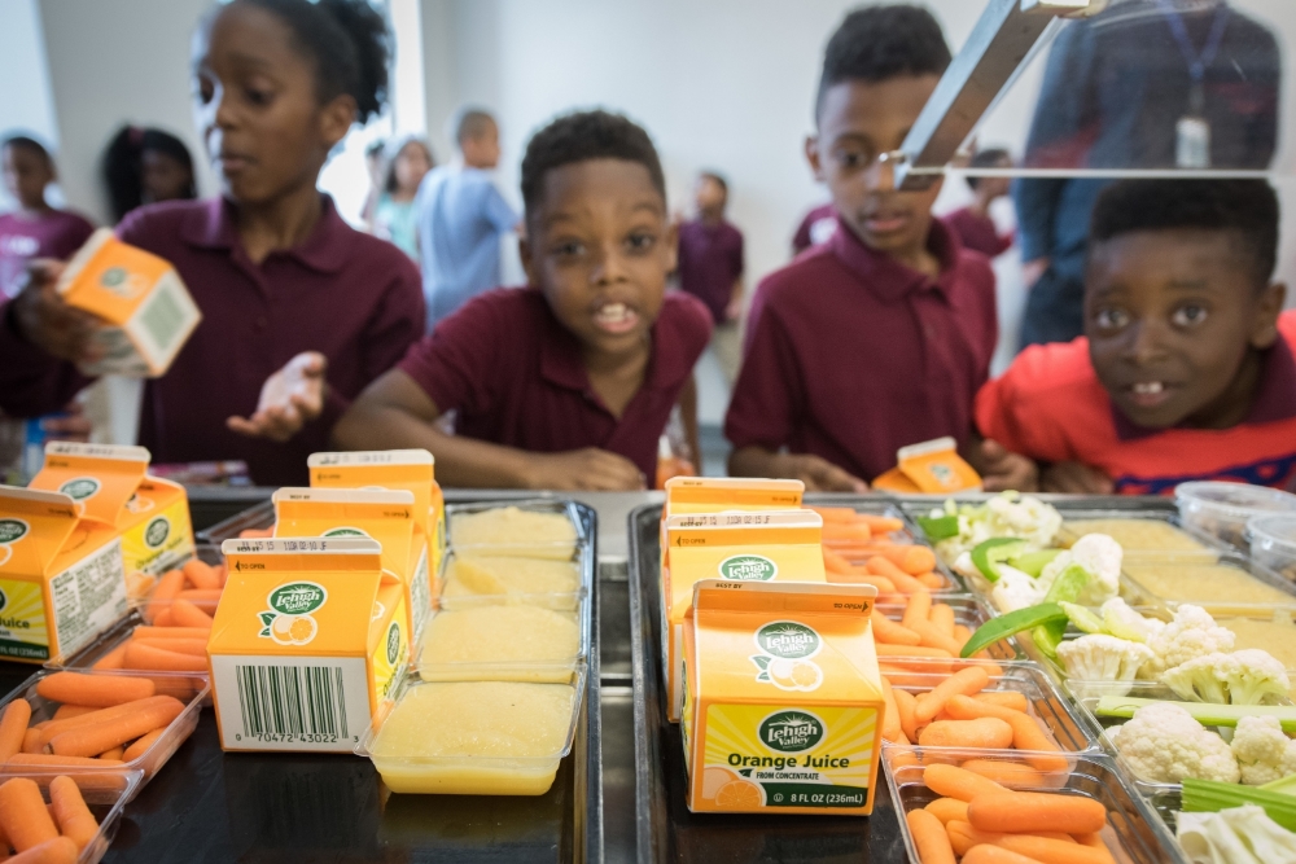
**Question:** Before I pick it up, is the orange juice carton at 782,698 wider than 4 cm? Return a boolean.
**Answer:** True

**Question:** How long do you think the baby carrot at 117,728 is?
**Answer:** ~5.9 cm.

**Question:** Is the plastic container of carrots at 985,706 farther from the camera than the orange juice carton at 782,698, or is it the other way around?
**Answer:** The plastic container of carrots.

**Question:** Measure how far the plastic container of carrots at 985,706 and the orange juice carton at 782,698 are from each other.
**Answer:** ~12.1 cm.

